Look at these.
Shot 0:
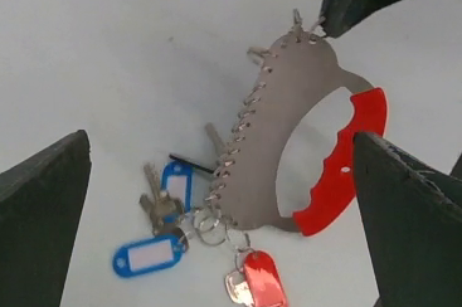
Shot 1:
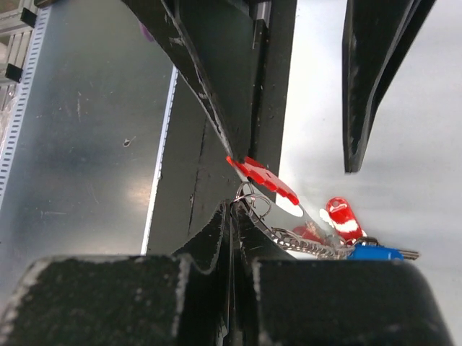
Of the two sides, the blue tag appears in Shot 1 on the right.
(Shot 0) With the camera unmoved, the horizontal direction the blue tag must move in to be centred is right.
